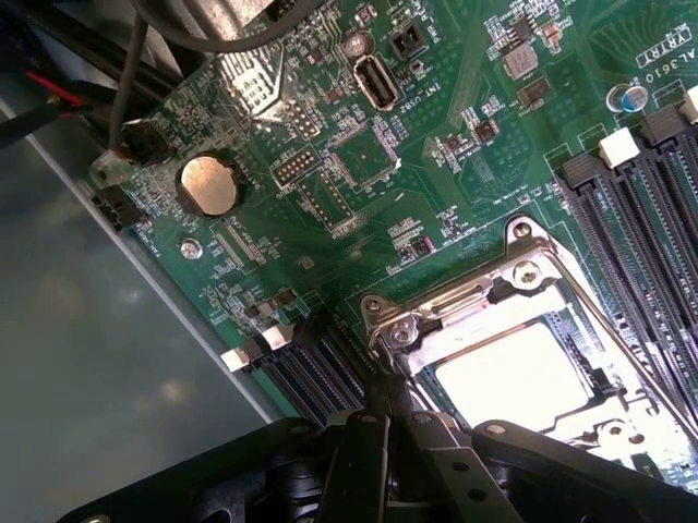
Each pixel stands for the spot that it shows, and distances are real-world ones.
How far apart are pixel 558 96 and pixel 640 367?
0.094m

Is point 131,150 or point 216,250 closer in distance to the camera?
point 131,150

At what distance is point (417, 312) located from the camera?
0.147 meters

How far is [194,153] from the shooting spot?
0.143m

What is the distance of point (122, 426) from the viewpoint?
17.9 cm

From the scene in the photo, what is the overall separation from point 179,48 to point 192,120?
0.029 m

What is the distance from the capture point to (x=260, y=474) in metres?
0.091

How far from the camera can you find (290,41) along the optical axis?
124 mm

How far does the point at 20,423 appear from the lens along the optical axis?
195mm

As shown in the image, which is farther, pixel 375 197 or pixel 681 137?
pixel 375 197

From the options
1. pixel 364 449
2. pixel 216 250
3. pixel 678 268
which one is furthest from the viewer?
pixel 216 250

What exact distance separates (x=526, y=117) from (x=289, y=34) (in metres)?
0.072

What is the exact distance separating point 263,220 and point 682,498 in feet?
0.419

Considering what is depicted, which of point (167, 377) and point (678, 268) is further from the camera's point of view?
point (167, 377)

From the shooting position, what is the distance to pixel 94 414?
0.591 ft

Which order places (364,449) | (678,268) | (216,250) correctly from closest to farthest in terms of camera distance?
1. (364,449)
2. (678,268)
3. (216,250)

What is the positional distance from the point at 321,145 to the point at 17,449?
0.684 ft

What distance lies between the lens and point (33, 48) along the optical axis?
0.151 meters

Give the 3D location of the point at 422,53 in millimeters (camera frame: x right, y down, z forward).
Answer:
(21, -59, 119)

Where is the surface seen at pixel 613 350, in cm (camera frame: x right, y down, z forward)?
(8.8, 2.8, 14.2)

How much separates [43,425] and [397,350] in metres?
0.166

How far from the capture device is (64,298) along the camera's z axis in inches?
6.15

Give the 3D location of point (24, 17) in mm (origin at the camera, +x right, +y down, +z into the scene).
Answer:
(-103, -79, 135)
